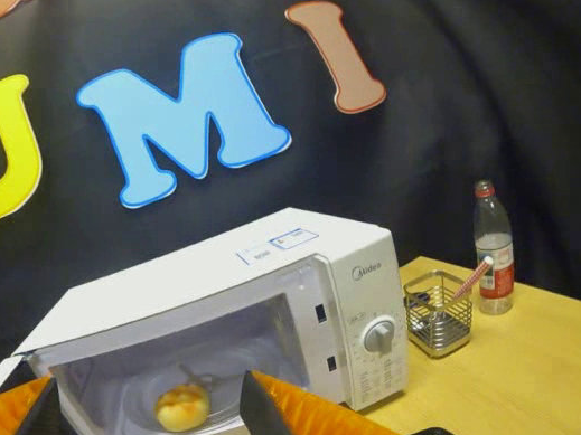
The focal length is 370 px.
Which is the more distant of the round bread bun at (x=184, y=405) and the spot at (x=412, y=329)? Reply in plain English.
the spot at (x=412, y=329)
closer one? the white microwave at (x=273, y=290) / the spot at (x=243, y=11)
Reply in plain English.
That's the white microwave at (x=273, y=290).
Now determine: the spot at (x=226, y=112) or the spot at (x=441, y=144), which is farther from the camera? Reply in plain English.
Farther: the spot at (x=441, y=144)
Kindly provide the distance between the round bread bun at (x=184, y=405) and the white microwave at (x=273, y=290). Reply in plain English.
Somewhere around 189 millimeters.
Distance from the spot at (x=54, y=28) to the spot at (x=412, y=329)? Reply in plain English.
921 millimeters or so.
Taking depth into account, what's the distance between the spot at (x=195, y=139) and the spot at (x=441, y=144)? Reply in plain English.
Best guess: 540 millimeters.
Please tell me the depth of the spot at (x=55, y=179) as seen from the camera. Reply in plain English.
It's about 574 millimeters away.
